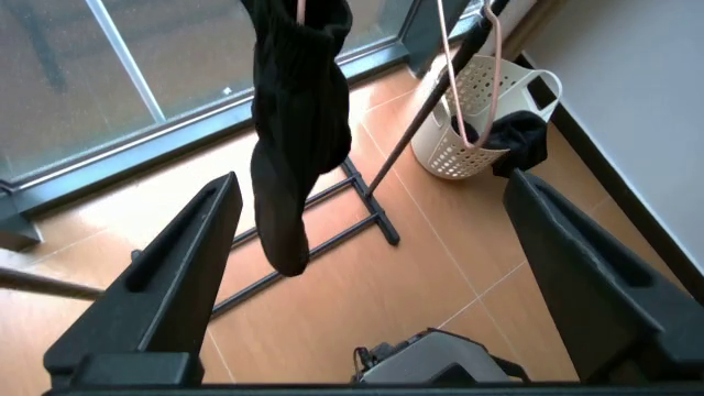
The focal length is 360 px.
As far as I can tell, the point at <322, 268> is 1.22 meters from the camera.
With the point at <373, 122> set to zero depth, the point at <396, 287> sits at -0.24 meters.
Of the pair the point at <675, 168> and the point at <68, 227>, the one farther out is the point at <675, 168>.
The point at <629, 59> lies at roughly 1.30 meters from the camera.
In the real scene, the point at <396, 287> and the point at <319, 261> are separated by 0.28 meters, point to point.
